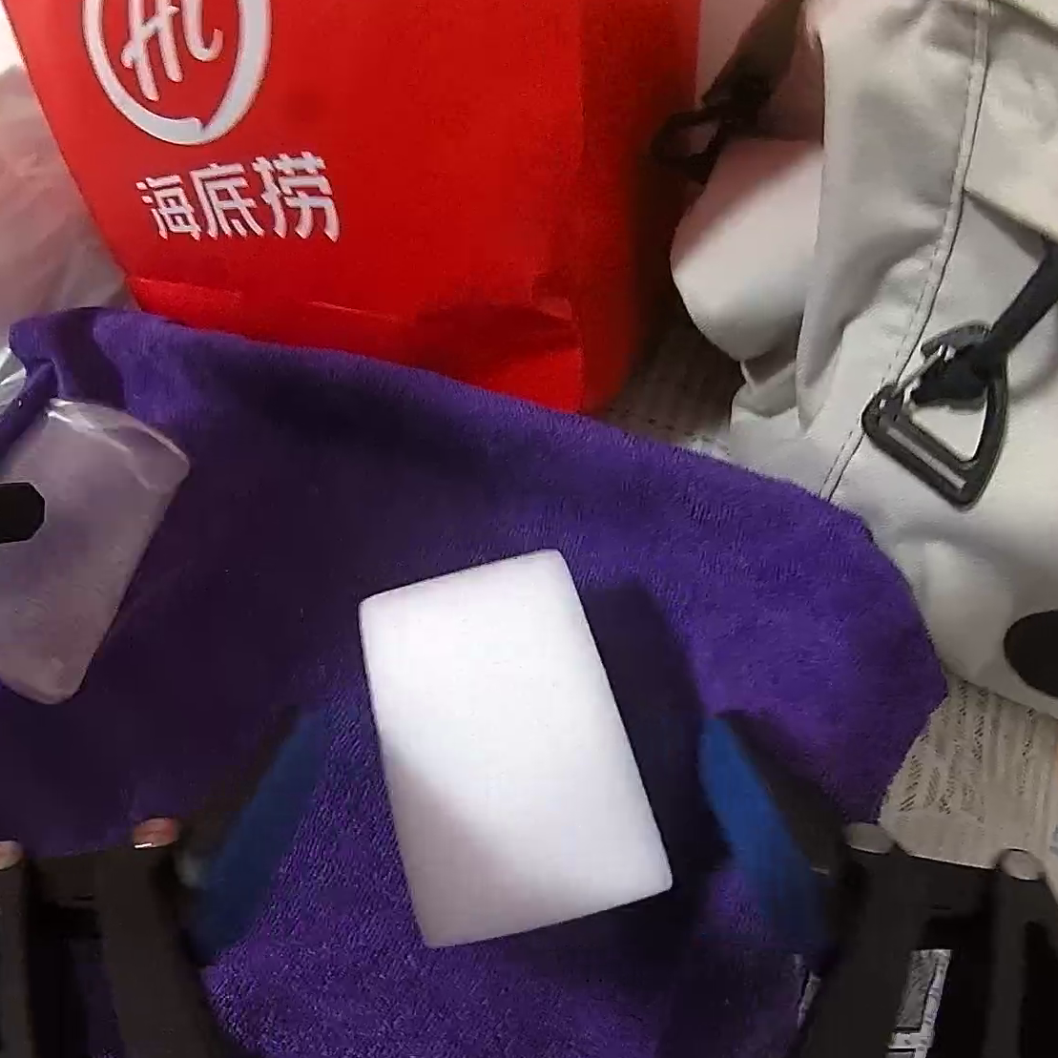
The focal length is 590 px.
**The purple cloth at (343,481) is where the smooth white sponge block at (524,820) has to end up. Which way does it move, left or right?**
left

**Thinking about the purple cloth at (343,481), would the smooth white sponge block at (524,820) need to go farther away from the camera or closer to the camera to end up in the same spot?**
farther

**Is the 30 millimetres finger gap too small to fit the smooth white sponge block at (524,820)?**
yes

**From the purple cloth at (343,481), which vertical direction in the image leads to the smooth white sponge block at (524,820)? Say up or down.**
down

